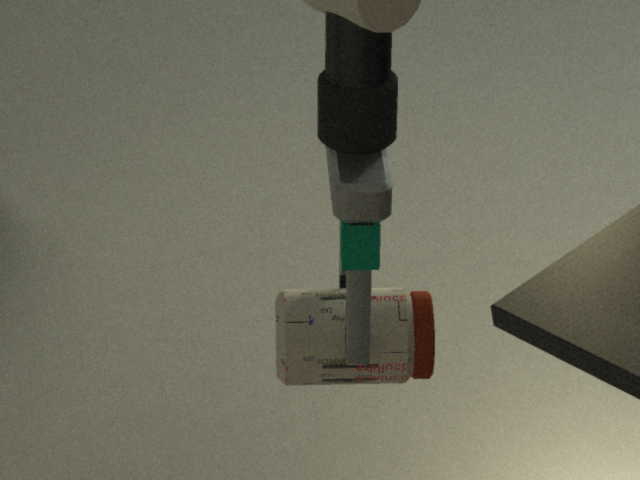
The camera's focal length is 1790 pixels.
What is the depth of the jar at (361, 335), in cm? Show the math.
Real span ≈ 11.4 cm
Endpoints: (276, 337), (434, 335)
Span in pixels = √((434 − 276)² + (337 − 335)²) = 158 px
Distance = focal length × real span ÷ span in pixels = 1790 × 11.4 ÷ 158 = 129.2 cm
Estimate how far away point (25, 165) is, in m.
3.82
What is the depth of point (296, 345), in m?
1.29
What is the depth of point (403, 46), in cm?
395.3
